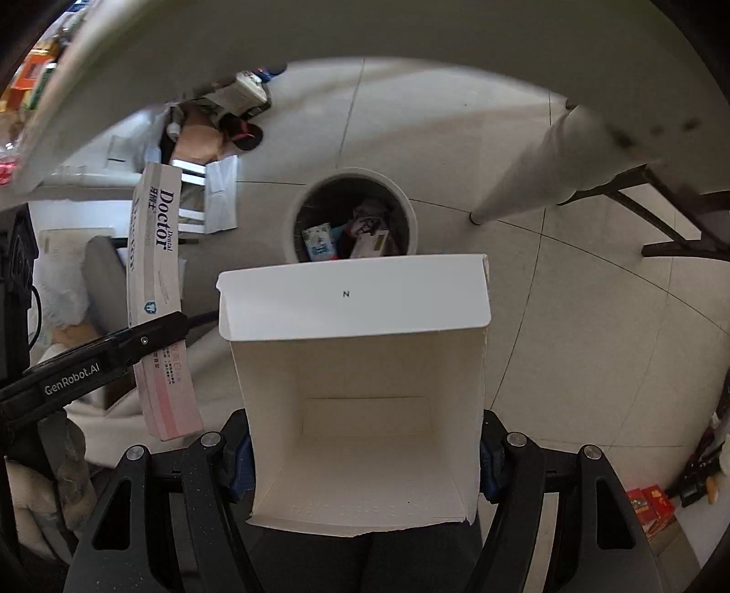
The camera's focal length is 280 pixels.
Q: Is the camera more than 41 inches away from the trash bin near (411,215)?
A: Nope.
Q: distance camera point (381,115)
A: 66.5 centimetres.
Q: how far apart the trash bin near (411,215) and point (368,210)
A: 14.3 centimetres.
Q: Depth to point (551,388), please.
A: 67.2 centimetres.
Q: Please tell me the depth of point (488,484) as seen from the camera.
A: 7.3 centimetres.
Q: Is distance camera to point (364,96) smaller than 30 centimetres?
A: Nope.
